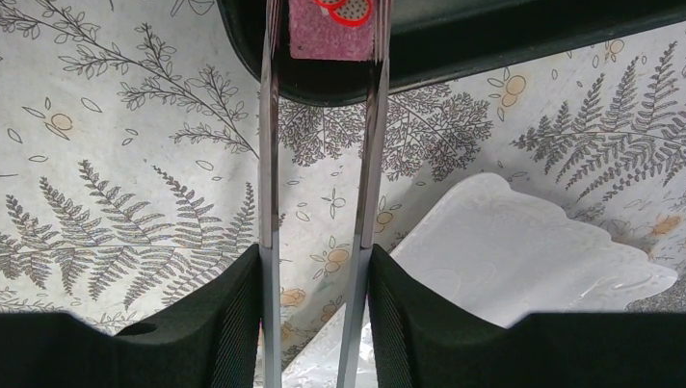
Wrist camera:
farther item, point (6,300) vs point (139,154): Point (6,300)
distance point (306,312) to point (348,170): 116 millimetres
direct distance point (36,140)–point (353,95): 129 millimetres
